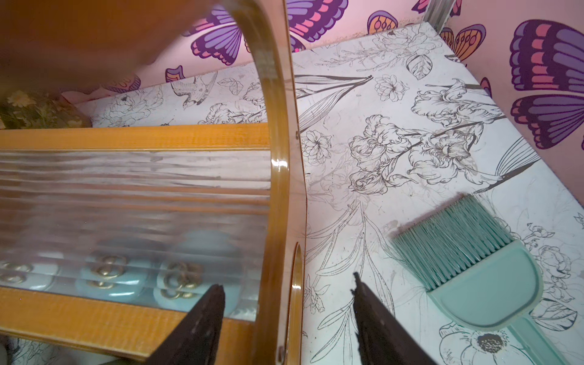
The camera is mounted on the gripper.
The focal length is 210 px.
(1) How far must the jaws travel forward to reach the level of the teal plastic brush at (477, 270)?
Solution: The teal plastic brush at (477, 270) is 100 mm ahead.
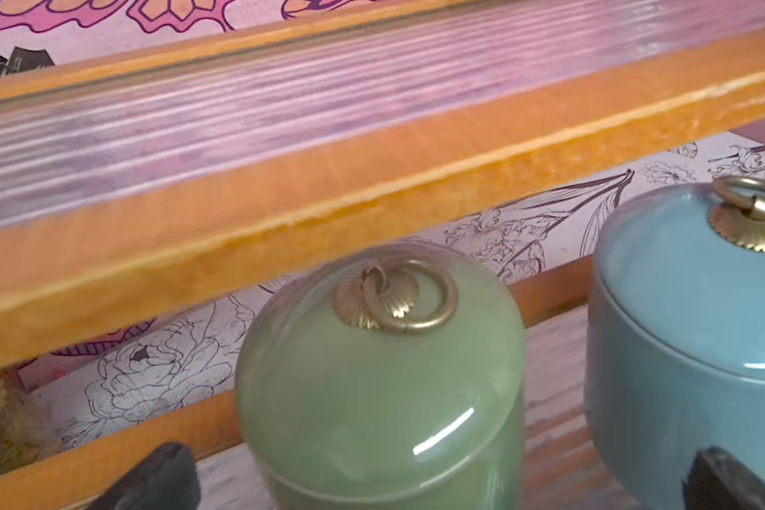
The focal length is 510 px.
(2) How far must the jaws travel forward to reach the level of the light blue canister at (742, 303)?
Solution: The light blue canister at (742, 303) is 38 mm ahead.
